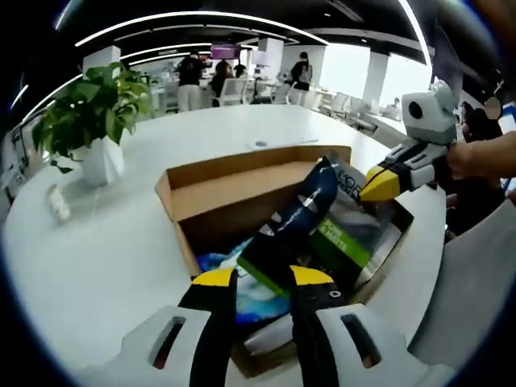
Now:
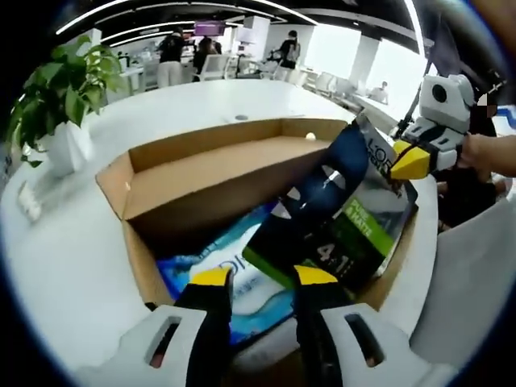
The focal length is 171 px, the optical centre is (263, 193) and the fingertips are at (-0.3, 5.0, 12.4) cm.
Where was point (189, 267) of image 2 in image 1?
[219, 262]
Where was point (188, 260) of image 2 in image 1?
[219, 256]
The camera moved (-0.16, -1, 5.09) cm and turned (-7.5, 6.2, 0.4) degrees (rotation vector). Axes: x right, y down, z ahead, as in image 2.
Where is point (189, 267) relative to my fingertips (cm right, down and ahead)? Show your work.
Same point in image 1: (219, 262)
Lens distortion: too large to triangulate
Estimated depth ≈ 13.6 cm
Right of the camera ≈ -6.9 cm
Down from the camera ≈ 6.8 cm
From the fingertips = (right, down, depth) - fingertips = (-6.9, 6.8, 13.6) - (-0.3, 5.0, 12.4) = (-6.6, 1.8, 1.2) cm
Would closing now pinch that exact spot? no
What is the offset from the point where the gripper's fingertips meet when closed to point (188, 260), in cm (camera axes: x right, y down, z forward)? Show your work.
Same point in image 1: (219, 256)
Lens distortion: too large to triangulate
Estimated depth ≈ 13.9 cm
Right of the camera ≈ -7.0 cm
Down from the camera ≈ 6.2 cm
From the fingertips = (right, down, depth) - fingertips = (-7.0, 6.2, 13.9) - (-0.3, 5.0, 12.4) = (-6.7, 1.2, 1.5) cm
Would closing now pinch that exact spot? no
